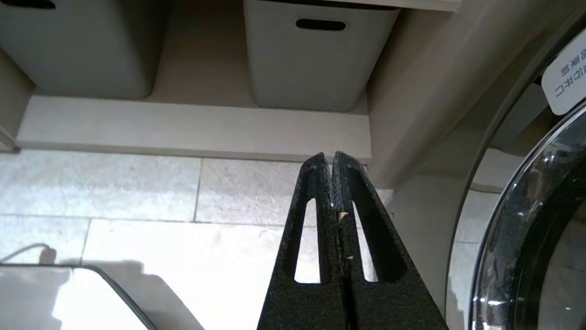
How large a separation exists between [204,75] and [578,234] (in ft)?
2.521

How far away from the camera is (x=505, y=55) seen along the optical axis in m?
0.470

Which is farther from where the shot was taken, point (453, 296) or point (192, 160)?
point (192, 160)

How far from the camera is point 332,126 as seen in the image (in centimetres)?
86.5

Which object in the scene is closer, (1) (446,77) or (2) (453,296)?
(2) (453,296)

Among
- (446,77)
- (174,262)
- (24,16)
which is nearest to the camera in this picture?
(446,77)

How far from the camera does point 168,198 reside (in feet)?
2.610

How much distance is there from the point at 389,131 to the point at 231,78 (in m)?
0.385

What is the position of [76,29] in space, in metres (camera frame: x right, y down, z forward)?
(-0.360, -0.224, 0.649)

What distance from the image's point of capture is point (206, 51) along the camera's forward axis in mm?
915

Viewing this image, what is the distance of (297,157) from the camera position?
33.24 inches

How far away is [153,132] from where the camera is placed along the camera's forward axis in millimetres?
822

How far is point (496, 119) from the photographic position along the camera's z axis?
38.9cm

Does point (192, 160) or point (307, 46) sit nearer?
point (307, 46)

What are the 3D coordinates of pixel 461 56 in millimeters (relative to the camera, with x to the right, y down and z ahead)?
(209, -135, 483)

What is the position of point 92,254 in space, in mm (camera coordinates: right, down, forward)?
(-381, 169, 731)

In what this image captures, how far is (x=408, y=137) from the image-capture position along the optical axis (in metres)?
0.669

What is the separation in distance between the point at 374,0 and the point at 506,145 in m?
0.236

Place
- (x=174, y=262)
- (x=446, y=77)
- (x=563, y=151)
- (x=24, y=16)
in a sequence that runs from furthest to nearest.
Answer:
1. (x=174, y=262)
2. (x=24, y=16)
3. (x=446, y=77)
4. (x=563, y=151)

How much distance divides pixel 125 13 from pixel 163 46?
248 mm

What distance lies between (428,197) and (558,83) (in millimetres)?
270

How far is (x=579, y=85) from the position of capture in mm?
276

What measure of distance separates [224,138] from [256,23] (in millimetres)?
278
